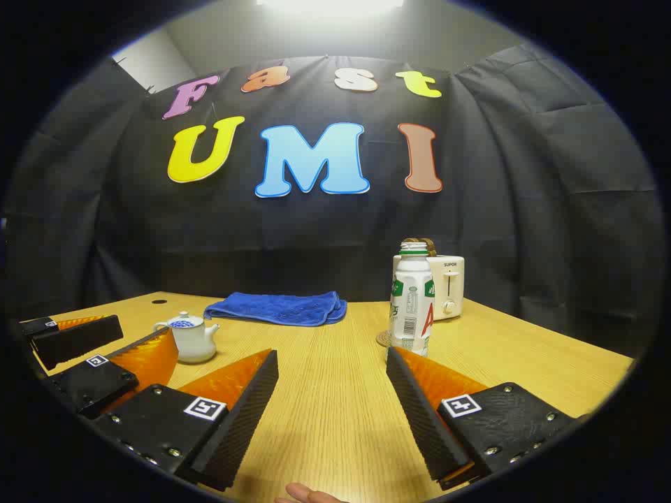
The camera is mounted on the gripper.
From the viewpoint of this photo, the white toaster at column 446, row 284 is 44.9 cm away.
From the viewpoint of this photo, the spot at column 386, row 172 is 66.6 cm away.
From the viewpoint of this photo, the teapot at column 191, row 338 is 24.1 cm away.
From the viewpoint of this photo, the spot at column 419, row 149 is 68.0 cm away.
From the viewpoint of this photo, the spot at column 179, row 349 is 23.0 cm away.
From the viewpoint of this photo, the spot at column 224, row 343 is 33.1 cm away.
